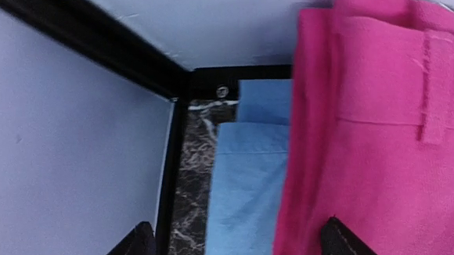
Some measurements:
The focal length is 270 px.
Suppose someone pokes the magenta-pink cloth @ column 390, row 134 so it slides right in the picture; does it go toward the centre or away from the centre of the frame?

away from the centre

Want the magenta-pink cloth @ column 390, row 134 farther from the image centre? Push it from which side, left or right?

left

